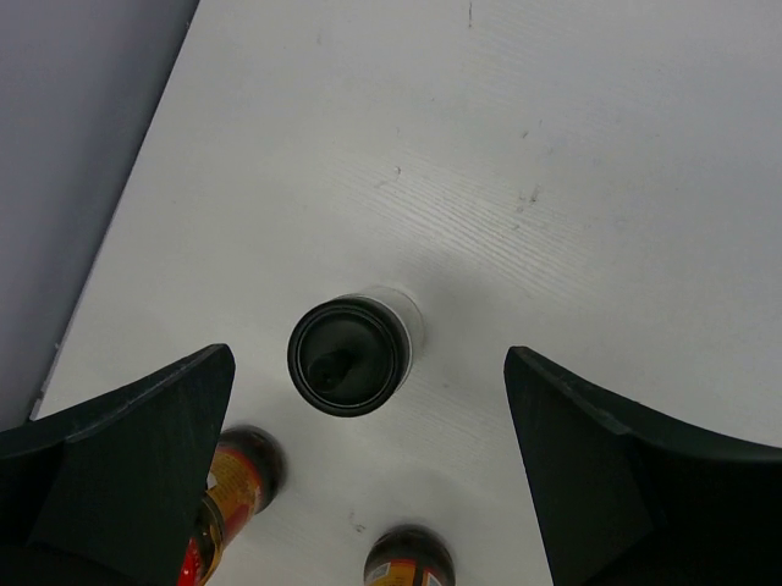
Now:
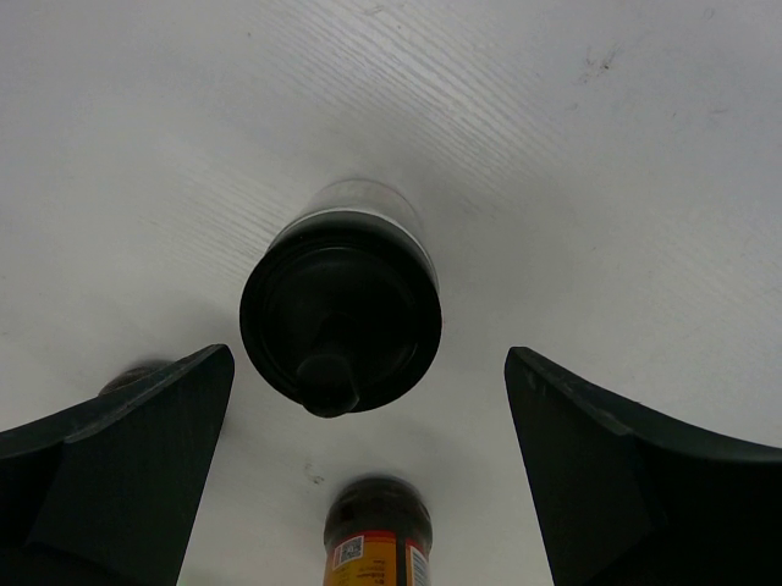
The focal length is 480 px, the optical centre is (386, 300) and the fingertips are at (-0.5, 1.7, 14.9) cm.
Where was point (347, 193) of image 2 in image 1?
[368, 295]
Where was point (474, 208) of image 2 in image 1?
[458, 299]
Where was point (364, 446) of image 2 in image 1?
[394, 494]
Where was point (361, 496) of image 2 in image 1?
[392, 536]
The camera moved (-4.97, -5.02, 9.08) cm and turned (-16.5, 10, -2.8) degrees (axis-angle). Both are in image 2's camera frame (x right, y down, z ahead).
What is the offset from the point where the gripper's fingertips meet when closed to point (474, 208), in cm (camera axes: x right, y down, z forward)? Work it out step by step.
Same point in image 1: (458, 299)
Lens distortion: small
Corrected for the turn = (458, 299) rotated by (16.5, -10, 2.8) degrees = (378, 159)
Parallax in x = 378 - 474 = -96 px
Pixels from centre = 378 - 386 = -8 px
Depth = (focal length × move right - pixels from centre × move ahead) / parallax = (480 × (-4.97) - (-8) × 9.08) / (-96) = (-2385.6 - (-72.64)) / (-96) = -2312.96 / (-96) = 24.1 cm
Right of the camera = (x - centre x) × depth / focal length = (474 - 386) × 24.1 / 480 = 4.4 cm
Down from the camera = (y - centre y) × depth / focal length = (208 - 300) × 24.1 / 480 = -4.6 cm
Offset = (right, down, depth) - fingertips = (4.4, -4.6, 24.1) - (-0.5, 1.7, 14.9) = (4.9, -6.3, 9.2) cm
If I closed now, would that point be between the fingertips? no
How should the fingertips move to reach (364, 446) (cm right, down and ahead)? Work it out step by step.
Same point in image 1: (394, 494)
Lens distortion: small
Corrected for the turn = (394, 494) rotated by (16.5, -10, 2.8) degrees = (306, 346)
Parallax in y = 346 - 446 = -100 px
Pixels from centre = 346 - 300 = 46 px
Depth = (focal length × move down - pixels from centre × move ahead) / parallax = (480 × (-5.02) - 46 × 9.08) / (-100) = (-2409.6 - 417.68) / (-100) = -2827.28 / (-100) = 28.3 cm
Right of the camera = (x - centre x) × depth / focal length = (364 - 386) × 28.3 / 480 = -1.3 cm
Down from the camera = (y - centre y) × depth / focal length = (446 - 300) × 28.3 / 480 = 8.6 cm
Offset = (right, down, depth) - fingertips = (-1.3, 8.6, 28.3) - (-0.5, 1.7, 14.9) = (-0.8, 6.9, 13.4) cm
If I closed now, would that point be between the fingertips? no
